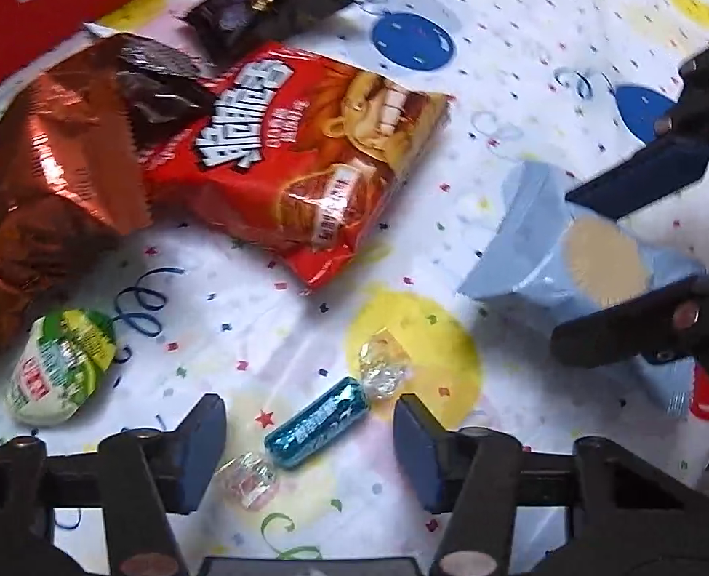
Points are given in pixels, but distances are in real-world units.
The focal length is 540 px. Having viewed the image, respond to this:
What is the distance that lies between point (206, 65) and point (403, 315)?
0.15 m

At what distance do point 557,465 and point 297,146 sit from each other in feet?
0.43

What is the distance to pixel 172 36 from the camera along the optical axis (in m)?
0.25

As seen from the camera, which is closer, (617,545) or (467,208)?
(617,545)

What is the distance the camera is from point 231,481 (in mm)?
161

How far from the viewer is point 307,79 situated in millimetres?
197

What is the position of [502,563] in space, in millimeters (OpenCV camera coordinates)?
(20, 36, 63)

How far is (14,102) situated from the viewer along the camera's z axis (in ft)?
0.48

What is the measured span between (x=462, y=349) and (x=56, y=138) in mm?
149

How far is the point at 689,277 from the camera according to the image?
0.381 ft

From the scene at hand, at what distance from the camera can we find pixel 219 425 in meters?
0.14

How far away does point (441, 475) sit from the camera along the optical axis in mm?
103

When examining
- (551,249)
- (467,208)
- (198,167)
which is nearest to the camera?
(551,249)

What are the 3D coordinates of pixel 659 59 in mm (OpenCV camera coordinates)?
(177, -128, 256)

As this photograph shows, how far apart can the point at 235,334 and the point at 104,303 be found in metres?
0.05

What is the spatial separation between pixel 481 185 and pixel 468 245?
0.094ft

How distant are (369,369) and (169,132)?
116 mm

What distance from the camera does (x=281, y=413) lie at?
0.564 feet

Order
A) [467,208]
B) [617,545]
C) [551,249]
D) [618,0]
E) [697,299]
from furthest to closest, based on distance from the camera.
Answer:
[618,0] > [467,208] > [551,249] > [697,299] > [617,545]

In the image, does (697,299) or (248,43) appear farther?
(248,43)

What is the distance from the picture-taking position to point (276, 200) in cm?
17.1

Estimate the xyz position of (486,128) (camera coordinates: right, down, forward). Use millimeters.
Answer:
(58, -69, 226)

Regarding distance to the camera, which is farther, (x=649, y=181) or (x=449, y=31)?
(x=449, y=31)
